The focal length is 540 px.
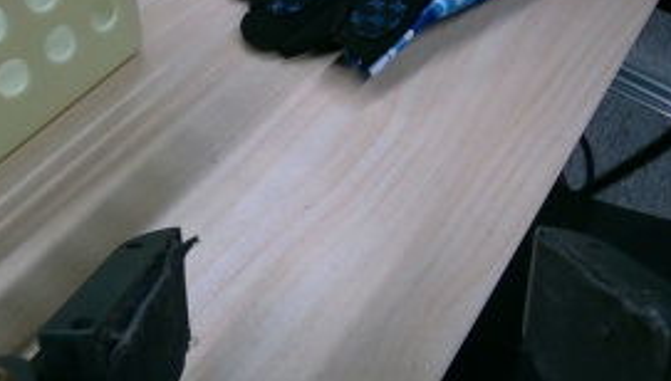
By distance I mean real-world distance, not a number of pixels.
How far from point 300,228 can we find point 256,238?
12 mm

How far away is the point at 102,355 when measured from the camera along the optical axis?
63 millimetres

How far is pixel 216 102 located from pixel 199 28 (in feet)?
0.106

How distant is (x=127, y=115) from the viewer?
0.500 feet

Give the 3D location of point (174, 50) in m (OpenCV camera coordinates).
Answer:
(-0.050, -0.044, 0.169)

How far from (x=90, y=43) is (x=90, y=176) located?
0.117 ft

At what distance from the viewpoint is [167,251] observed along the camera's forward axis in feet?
0.295

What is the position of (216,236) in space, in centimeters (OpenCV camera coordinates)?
(-3.0, 1.2, 13.5)

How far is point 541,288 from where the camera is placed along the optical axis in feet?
0.302

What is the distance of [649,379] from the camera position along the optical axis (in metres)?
0.065

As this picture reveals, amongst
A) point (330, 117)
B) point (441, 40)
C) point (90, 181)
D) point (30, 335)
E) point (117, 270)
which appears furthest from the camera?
point (441, 40)

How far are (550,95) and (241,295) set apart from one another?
0.121m

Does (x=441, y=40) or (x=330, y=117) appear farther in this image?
(x=441, y=40)

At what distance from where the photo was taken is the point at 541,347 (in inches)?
3.61

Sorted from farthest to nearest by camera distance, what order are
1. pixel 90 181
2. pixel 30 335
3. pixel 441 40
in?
pixel 441 40 → pixel 90 181 → pixel 30 335

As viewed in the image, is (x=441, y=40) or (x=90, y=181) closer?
(x=90, y=181)

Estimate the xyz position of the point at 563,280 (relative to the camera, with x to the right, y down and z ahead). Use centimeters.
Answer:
(3.6, 1.4, 8.6)

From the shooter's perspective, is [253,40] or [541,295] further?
[253,40]

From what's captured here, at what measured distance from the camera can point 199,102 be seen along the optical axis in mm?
159

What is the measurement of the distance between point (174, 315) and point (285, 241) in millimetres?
50

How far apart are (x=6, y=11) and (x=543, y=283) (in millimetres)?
121

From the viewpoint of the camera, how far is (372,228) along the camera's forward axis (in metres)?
0.142

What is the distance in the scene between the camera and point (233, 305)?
0.411 feet
